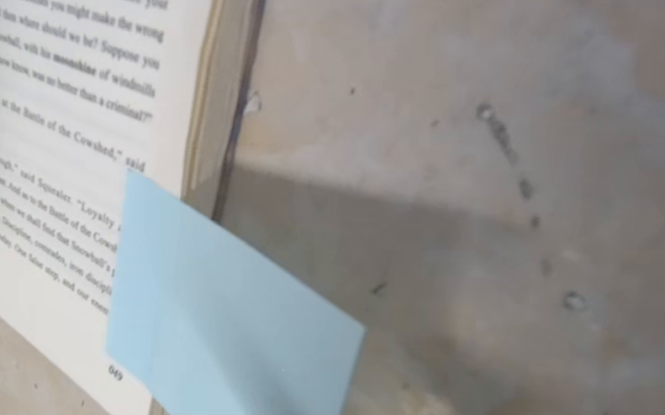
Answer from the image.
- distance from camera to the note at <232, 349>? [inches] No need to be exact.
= 4
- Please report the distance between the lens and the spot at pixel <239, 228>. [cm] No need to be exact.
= 13
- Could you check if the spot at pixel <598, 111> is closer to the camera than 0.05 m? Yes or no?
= no
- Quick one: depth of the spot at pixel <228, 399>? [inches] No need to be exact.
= 5
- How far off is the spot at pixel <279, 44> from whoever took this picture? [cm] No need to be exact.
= 12
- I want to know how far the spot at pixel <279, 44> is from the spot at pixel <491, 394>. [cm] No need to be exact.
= 7
